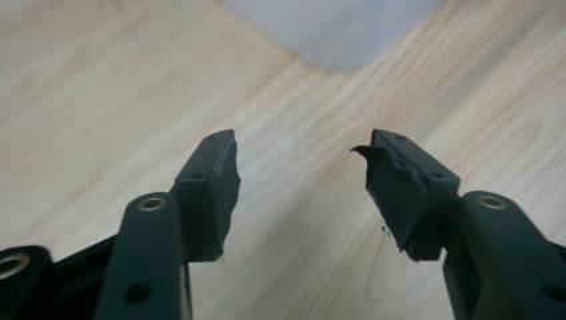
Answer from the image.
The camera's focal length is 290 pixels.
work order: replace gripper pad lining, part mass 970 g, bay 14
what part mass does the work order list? 970 g
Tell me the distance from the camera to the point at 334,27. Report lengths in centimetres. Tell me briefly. The camera depth at the point at 334,27 is 18.5 cm.
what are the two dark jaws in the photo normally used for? gripping and picking things up
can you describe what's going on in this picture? a dark two-fingered gripper is held open over a light wooden surface, with nothing between its fingers. the pads on the fingers look worn, with ragged edges and a bit peeling away. at the top there's part of a plain greyish-white thing with a rounded corner.
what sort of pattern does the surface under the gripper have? it has a pale wood grain with wavy, streaky lines.
